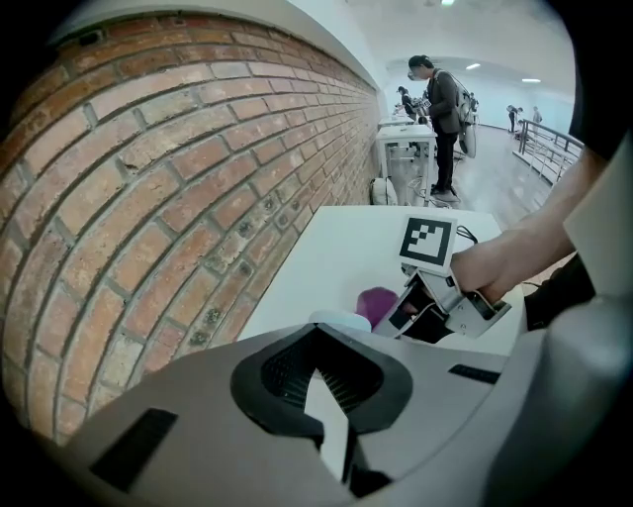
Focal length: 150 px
Q: Point x=276, y=285 — depth? Reply in plain English.
A: The camera is 39 cm from point x=276, y=285.
Q: Find the distance between point x=369, y=135 and the camera. Reply in plain English.
A: 141 cm from the camera.
Q: What is the distance between the camera and point x=362, y=244? Reply in plain English.
A: Maybe 40 cm.
Q: Range to point x=337, y=215? Reply in plain English.
A: Somewhere near 52 cm.
Q: Tell me how far into the scene point x=398, y=239 sits, measured from the camera. Reply in plain English.
A: Point x=398, y=239 sits about 37 cm away.
Q: Estimate depth: point x=416, y=240. Reply in plain English.
A: About 15 cm from the camera.
Q: How far is point x=190, y=194 from where the picture was taken? Reply in plain English.
A: The camera is 21 cm from point x=190, y=194.
